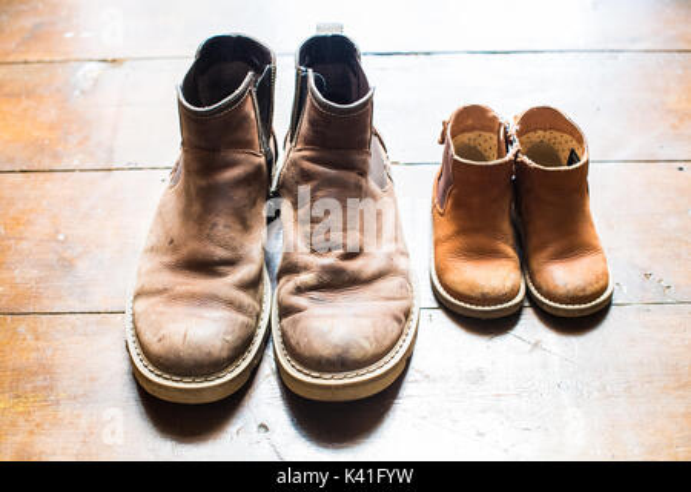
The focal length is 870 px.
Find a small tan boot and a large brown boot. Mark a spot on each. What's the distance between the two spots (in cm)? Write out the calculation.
Small tan boot: pixel (558, 217), depth ≈ 72.7 cm
Large brown boot: pixel (338, 239), depth ≈ 70.2 cm
Offset across the image ≈ 18.4 cm
Depth offset = 72.7 − 70.2 = 2.5 cm
Straight-line distance = √(offset across the image² + depth offset²) = √(18.4² + 2.5²) = 18.6 cm
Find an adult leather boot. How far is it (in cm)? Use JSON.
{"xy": [209, 232], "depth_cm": 69.8}
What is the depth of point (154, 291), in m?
0.691
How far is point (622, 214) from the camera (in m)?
0.795
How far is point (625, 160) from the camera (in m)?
0.840
